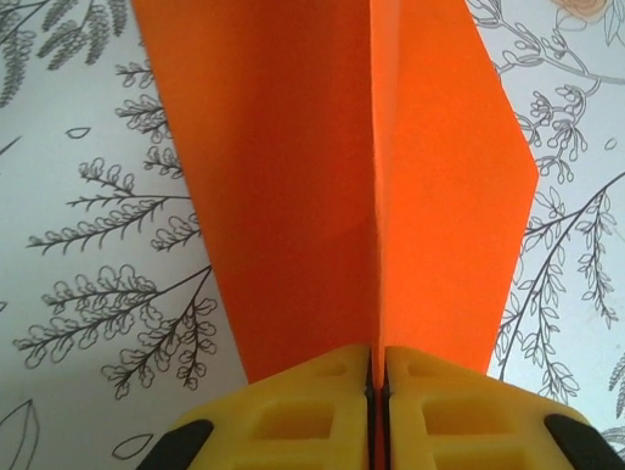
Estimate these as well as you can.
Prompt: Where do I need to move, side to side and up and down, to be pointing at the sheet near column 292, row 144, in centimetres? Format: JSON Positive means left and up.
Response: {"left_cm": 2.1, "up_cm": 3.2}

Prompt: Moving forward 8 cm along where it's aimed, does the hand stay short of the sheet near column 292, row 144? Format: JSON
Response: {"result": false}

